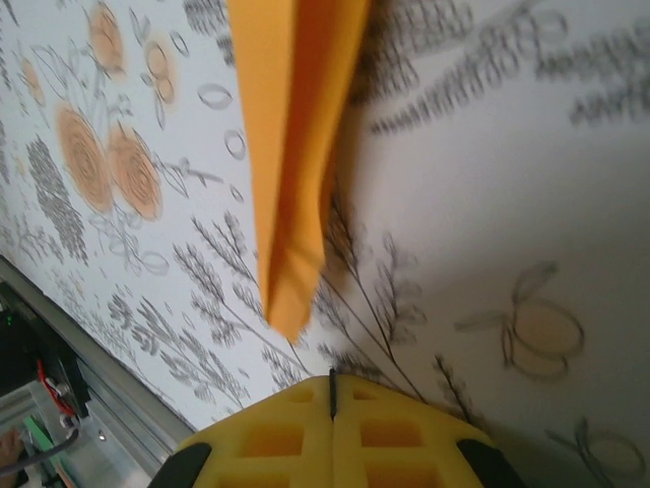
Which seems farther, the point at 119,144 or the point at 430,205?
the point at 119,144

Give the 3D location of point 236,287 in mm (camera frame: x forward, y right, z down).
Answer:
(109, -25, 12)

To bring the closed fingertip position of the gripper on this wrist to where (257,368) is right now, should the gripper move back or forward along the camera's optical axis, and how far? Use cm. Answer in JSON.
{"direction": "forward", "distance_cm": 2.4}

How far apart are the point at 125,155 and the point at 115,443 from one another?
0.282 metres

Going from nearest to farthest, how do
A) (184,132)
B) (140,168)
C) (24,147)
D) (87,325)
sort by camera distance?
(184,132), (140,168), (24,147), (87,325)

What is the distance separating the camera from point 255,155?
2.73 inches

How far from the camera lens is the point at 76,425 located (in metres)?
0.384

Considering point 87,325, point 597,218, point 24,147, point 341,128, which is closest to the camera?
point 597,218

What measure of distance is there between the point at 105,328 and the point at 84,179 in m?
0.096

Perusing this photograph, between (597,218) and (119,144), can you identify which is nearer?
(597,218)

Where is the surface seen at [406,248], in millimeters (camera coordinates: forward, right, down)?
(68, 13, 1)

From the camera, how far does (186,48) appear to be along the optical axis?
87 mm

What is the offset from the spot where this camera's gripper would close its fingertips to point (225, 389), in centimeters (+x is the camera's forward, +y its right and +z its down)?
(4.4, -3.7, 1.5)

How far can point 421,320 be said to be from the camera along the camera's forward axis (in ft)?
0.233

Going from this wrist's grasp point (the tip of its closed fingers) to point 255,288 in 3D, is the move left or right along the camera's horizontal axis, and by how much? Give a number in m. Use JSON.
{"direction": "left", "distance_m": 0.020}

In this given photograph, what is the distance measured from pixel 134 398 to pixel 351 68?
0.762ft

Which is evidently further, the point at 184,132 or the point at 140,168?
the point at 140,168

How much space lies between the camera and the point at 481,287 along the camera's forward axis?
0.061 metres

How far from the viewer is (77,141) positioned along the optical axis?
0.148m

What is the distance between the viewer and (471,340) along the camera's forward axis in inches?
2.58

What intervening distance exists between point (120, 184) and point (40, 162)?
0.087 m

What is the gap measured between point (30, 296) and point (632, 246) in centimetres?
41.2

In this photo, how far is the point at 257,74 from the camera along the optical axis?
0.062m

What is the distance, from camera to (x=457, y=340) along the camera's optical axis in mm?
67

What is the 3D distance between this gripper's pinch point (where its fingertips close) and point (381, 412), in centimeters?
2.3

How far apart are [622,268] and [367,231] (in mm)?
38

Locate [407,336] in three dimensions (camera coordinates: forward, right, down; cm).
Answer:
(7.4, 1.5, 1.7)
